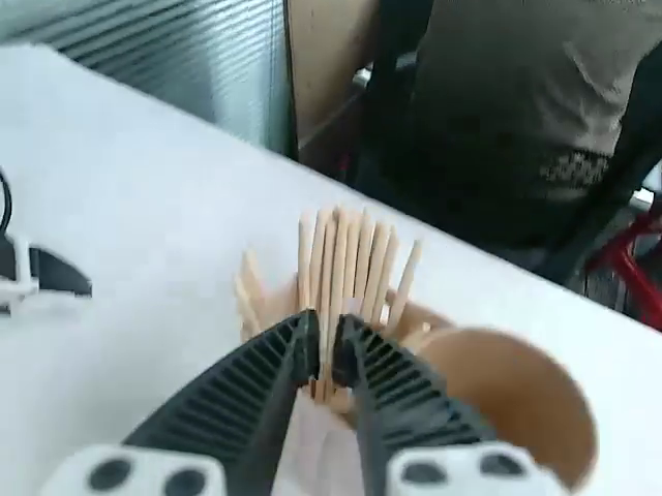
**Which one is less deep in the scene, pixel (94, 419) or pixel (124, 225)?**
pixel (94, 419)

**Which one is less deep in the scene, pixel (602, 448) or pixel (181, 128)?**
pixel (602, 448)

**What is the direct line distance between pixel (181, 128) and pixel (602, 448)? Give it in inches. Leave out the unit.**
19

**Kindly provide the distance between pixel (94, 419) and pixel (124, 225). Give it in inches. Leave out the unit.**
7

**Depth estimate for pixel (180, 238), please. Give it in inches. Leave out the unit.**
16

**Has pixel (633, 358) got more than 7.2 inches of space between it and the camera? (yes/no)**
yes

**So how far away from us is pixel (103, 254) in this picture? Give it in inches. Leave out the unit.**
16

